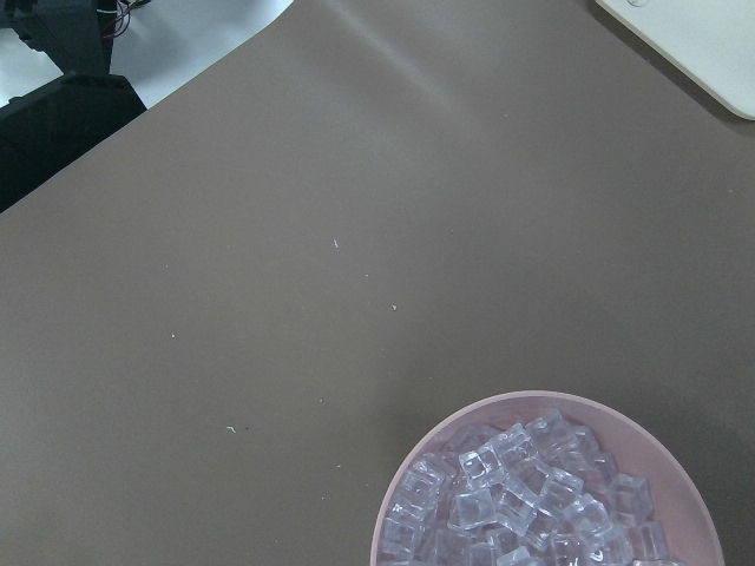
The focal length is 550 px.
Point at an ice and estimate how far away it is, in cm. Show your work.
Pixel: (645, 537)
Edges: (632, 547), (664, 538)
Span in the image = sqrt((664 - 632)^2 + (547 - 538)^2) = 33 px
Physical span: about 2.1 cm
Distance from the camera = focal length * physical span / span in the image = 550 * 2.1 / 33 = 35.0 cm
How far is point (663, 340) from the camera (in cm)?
44.1
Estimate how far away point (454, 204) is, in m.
0.47
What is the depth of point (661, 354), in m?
0.44
